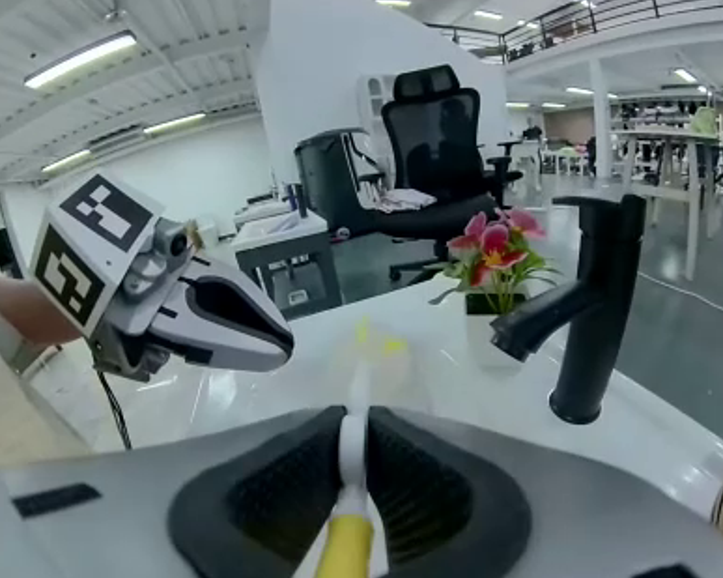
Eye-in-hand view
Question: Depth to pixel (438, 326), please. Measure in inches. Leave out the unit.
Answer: 14.1

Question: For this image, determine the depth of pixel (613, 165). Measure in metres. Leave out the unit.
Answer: 3.596

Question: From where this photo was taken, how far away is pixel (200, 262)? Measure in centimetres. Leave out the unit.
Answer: 21.9

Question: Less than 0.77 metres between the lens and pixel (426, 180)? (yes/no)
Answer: no

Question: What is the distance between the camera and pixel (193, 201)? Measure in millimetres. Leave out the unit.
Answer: 4571

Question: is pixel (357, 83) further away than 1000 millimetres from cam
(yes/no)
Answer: yes

